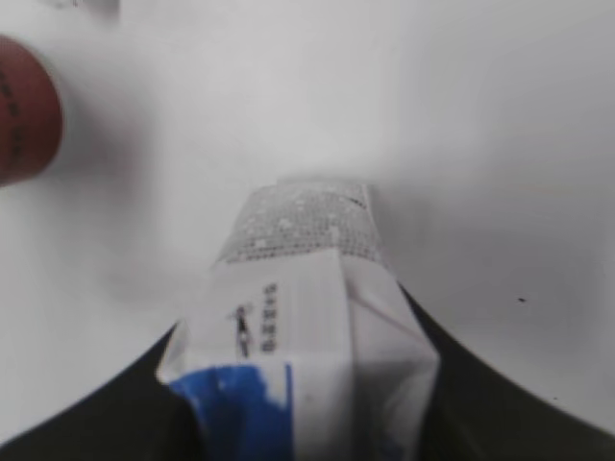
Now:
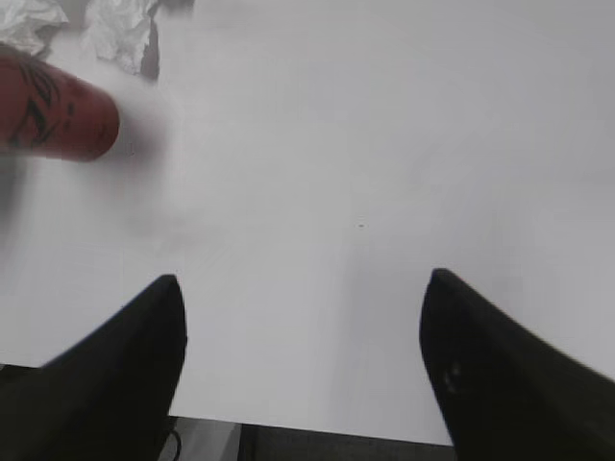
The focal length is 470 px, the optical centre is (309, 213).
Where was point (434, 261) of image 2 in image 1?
out of view
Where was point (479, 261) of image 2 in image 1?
out of view
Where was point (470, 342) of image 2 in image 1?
on the gripper
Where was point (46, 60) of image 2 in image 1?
out of view
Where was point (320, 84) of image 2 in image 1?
[454, 31]
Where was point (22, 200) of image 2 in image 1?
out of view
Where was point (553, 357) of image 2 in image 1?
on the gripper
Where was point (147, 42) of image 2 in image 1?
out of view
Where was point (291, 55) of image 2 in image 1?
out of view
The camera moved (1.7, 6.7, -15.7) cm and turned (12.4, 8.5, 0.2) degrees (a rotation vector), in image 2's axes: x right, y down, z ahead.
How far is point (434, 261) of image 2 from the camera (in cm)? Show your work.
In image 1: out of view, so can't triangulate
Depth by eye ≈ 34.4 cm
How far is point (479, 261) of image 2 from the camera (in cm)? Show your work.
In image 1: out of view, so can't triangulate
Depth by eye ≈ 34.5 cm
